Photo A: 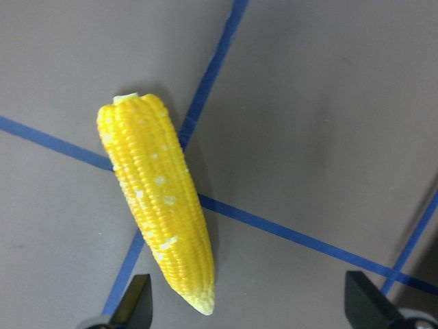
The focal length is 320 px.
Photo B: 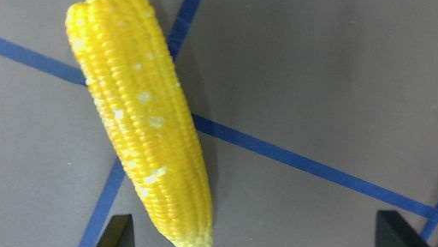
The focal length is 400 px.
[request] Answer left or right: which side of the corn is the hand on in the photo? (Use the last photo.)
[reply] Right
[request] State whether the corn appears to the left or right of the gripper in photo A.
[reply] Left
